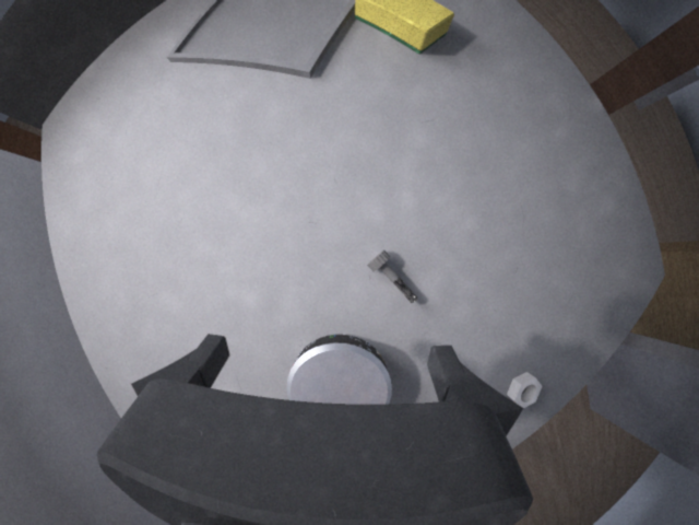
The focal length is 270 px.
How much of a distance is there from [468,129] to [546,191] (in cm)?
10.9

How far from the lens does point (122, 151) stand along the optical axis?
0.229 meters

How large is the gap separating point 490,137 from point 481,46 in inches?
5.35

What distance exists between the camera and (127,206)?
229mm

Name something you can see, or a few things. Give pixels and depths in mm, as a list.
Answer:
- sponge (406, 21): 191 mm
- bolt (393, 277): 217 mm
- can (340, 373): 196 mm
- nut (528, 393): 226 mm

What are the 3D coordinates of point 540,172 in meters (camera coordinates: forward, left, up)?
(0.230, -0.204, 0.096)

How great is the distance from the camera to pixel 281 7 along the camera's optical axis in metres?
0.225

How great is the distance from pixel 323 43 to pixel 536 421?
48.8 cm

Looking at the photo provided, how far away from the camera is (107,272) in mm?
230

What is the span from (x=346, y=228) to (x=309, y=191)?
0.046m

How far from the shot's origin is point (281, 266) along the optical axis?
23.0 cm

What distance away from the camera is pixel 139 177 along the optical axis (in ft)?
0.752

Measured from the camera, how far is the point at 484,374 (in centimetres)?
23.1

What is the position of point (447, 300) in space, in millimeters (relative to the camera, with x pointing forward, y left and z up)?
(231, -87, -34)

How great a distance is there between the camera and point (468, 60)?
0.750ft
